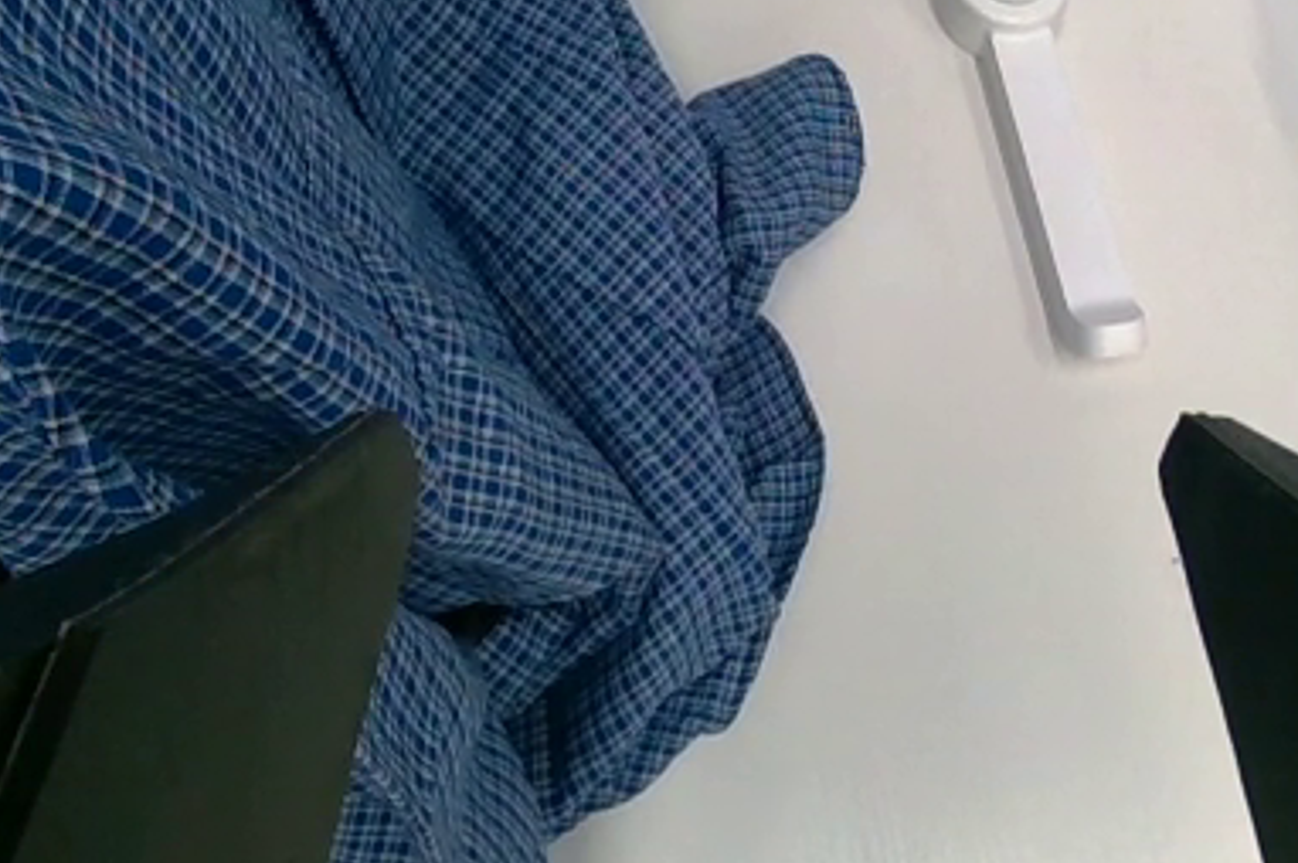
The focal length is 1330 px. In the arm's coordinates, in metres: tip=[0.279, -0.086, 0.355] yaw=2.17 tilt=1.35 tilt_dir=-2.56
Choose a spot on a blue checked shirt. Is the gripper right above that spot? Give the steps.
Blue checked shirt: at (266, 120)
Going straight down, the gripper lands at: (681, 805)
Error right in the picture ≈ -0.098 m
Error up in the picture ≈ 0.100 m
Picture right, in the arm's axes = (cos(yaw), sin(yaw)) = (cos(2.17), sin(2.17)) = (-0.564, 0.826)
Picture up, in the arm's axes = (-sin(yaw), cos(yaw)) = (-0.826, -0.564)
Move = error right * picture right + error up * picture up = -0.098 * (-0.564, 0.826) + 0.100 * (-0.826, -0.564) = (-0.027, -0.137) m
New position = tip + move = (0.279, -0.086) + (-0.027, -0.137) = (0.252, -0.223) m
Distance to move = sqrt((-0.027)^2 + (-0.137)^2) = 0.140 m
Lined up (within 0.02 m)? 0.140 >= 0.02, so no
